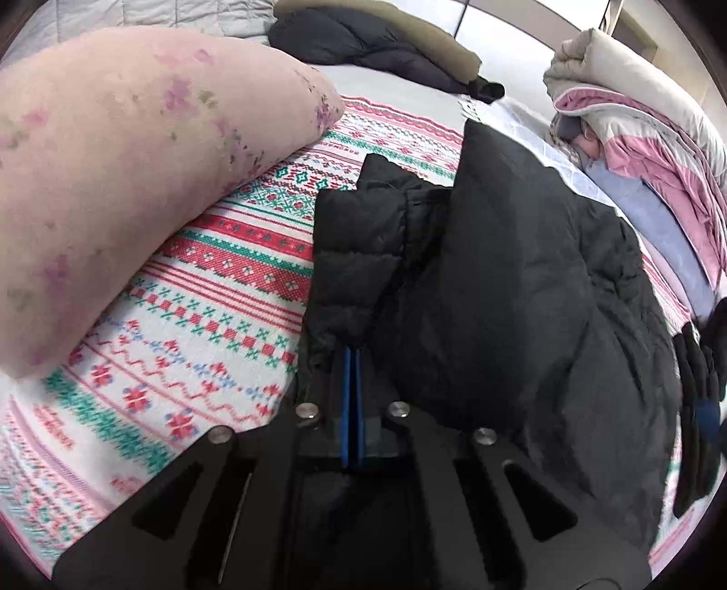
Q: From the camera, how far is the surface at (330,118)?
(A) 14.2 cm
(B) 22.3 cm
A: B
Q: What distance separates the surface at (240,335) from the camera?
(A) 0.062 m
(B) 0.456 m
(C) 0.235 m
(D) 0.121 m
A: D
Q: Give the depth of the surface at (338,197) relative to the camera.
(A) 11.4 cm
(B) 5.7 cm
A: A
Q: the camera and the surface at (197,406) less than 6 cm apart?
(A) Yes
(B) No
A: B
